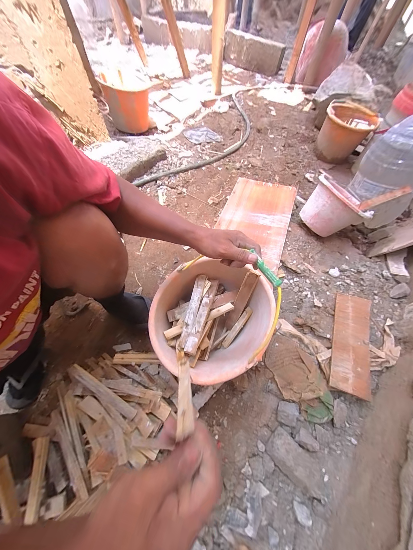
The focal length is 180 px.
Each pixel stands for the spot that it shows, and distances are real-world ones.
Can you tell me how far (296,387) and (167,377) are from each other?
376mm

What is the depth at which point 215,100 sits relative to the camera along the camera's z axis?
5.097 feet

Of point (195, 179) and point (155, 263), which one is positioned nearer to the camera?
point (155, 263)

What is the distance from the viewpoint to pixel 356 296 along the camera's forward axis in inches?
25.86

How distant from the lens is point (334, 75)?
1245 millimetres

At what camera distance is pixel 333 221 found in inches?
28.32

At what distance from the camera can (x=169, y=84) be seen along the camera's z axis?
181.9 centimetres

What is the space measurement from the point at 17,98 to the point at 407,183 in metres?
1.12

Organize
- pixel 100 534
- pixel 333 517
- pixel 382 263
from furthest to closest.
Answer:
1. pixel 382 263
2. pixel 333 517
3. pixel 100 534

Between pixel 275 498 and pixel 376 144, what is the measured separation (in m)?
1.24

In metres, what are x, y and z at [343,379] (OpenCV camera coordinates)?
(0.388, 0.297, 0.506)

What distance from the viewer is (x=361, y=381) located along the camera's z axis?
0.50 metres

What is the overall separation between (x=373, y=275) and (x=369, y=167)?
465 mm

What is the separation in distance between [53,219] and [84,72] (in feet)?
3.57

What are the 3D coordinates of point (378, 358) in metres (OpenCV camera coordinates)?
(0.509, 0.248, 0.529)

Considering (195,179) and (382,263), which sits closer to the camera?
(382,263)

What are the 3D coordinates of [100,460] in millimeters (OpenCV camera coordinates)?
(-235, 413, 396)

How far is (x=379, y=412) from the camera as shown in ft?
1.51

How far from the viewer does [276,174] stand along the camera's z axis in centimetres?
109.2

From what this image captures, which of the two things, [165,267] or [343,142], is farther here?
[343,142]

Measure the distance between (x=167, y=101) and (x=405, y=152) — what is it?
187.1 cm

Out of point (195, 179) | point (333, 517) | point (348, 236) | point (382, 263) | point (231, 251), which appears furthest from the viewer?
point (195, 179)

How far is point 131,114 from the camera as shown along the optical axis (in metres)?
1.21
